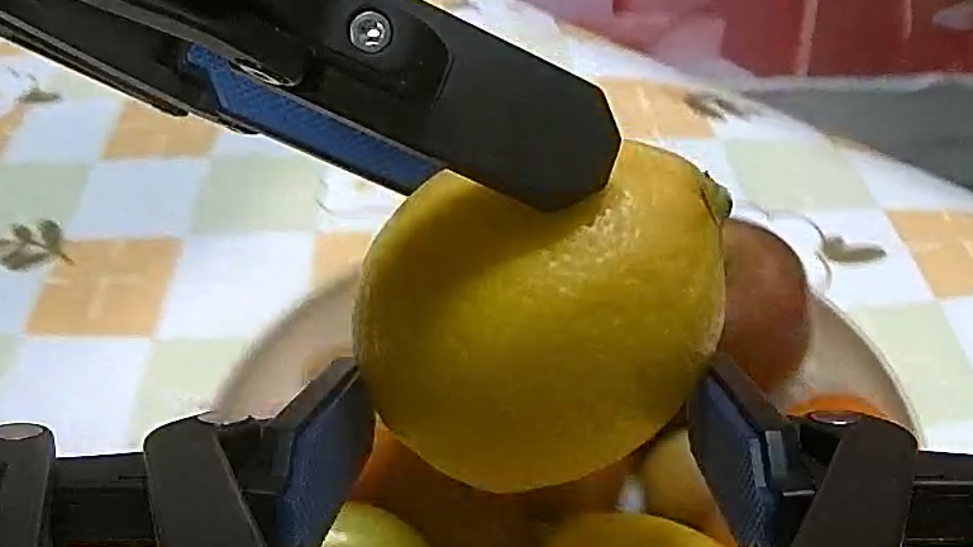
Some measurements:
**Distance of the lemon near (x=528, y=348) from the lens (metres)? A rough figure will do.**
0.12m

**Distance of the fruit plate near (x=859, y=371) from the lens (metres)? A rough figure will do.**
0.25m

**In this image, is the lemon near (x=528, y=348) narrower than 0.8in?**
No

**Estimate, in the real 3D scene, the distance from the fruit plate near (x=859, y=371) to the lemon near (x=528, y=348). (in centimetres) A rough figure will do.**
17cm

